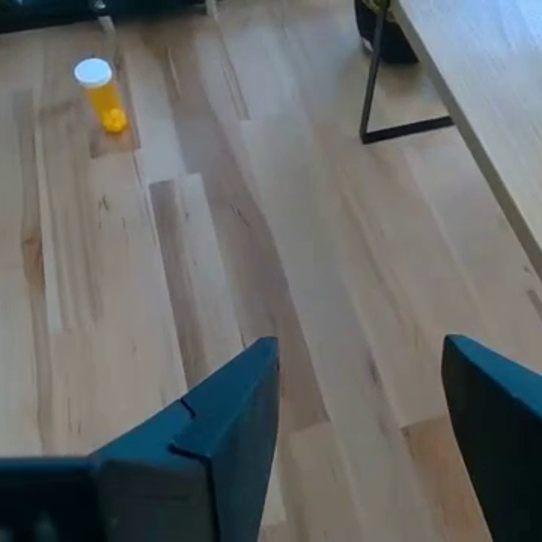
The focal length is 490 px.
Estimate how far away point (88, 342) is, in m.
0.347
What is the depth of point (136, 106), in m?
0.446
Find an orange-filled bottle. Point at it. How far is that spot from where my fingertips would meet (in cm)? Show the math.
Where the fingertips would meet: pixel (370, 355), depth ≈ 10.9 cm
Orange-filled bottle: pixel (94, 70), depth ≈ 38.2 cm
Forward = object depth − fingertip depth = 38.2 − 10.9 = 27.3 cm
Right of the fingertips ≈ -19.1 cm
Down from the fingertips ≈ -17.8 cm
Distance = √(forward² + right² + down²) = √(27.3² + (-19.1)² + (-17.8)²) = 37.8 cm
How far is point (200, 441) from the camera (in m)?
0.061
